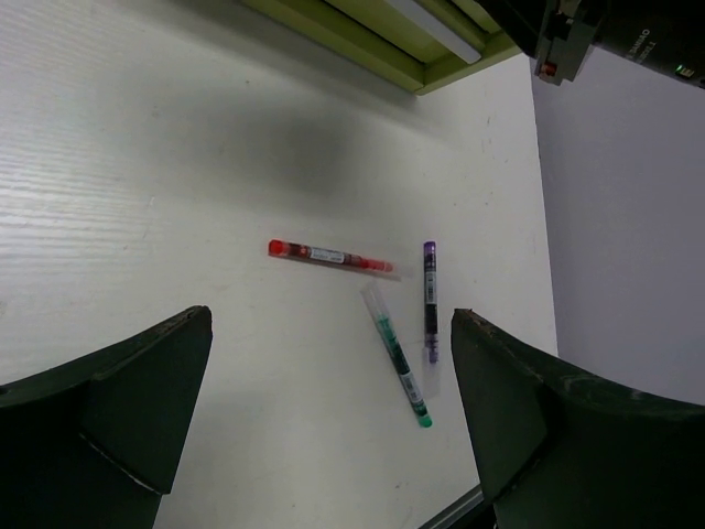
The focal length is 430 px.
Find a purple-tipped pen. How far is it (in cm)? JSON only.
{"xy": [429, 301], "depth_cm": 39.6}
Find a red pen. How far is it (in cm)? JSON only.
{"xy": [328, 257], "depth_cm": 30.5}
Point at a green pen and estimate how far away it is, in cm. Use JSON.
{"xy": [397, 355], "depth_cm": 35.5}
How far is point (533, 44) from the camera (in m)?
0.246
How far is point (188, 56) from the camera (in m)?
0.251
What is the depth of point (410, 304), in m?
0.383
